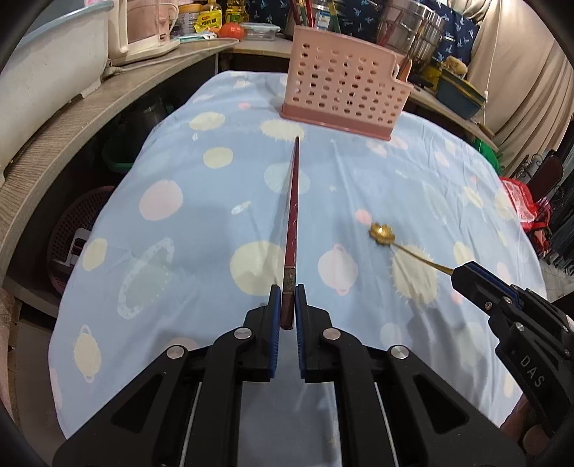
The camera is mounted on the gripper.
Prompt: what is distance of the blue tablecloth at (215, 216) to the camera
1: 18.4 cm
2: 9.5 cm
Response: 1: 18.4 cm

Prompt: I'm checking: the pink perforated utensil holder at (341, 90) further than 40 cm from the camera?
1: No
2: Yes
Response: 1: No

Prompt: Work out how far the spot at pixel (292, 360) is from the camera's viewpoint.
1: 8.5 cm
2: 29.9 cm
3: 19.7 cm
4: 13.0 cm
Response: 4: 13.0 cm

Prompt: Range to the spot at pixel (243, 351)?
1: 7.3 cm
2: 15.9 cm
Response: 1: 7.3 cm

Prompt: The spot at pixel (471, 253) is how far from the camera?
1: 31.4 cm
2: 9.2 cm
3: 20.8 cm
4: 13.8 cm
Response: 3: 20.8 cm

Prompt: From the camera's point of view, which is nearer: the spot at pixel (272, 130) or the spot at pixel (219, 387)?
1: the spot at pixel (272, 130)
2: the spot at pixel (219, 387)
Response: 2: the spot at pixel (219, 387)

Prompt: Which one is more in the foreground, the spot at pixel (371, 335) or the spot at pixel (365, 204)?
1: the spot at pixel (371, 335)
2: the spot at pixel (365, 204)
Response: 1: the spot at pixel (371, 335)

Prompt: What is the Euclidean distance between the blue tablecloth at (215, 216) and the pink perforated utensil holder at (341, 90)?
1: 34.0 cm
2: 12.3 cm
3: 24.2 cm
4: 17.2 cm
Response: 3: 24.2 cm

